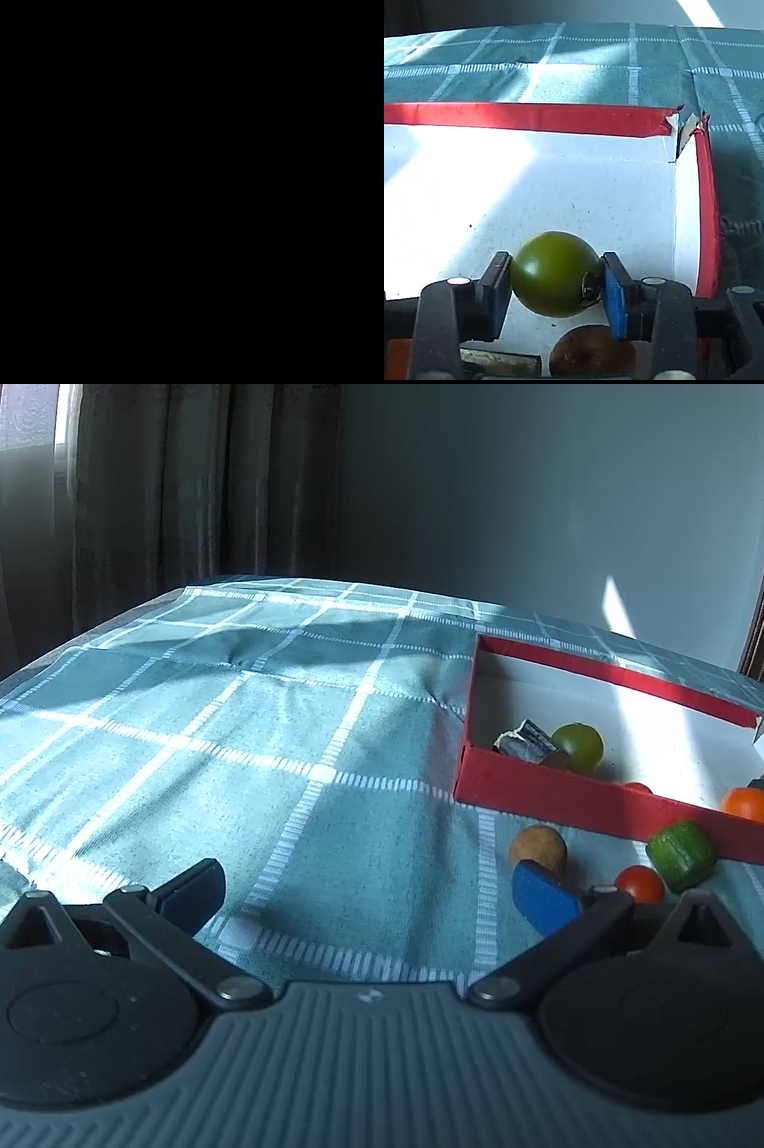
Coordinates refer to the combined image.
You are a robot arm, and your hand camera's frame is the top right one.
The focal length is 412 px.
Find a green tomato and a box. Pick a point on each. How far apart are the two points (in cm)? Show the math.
Green tomato: at (554, 274), depth ~ 12.2 cm
Box: at (708, 194), depth ~ 17.4 cm
Offset in the image plane ~ 7.1 cm
Depth offset = 17.4 - 12.2 = 5.2 cm
Straight-line distance = sqrt(offset in the image plane**2 + depth offset**2) = sqrt(7.1**2 + 5.2**2) = 8.8 cm
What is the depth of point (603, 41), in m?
0.45
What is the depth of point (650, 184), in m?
0.23
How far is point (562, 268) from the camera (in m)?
0.12
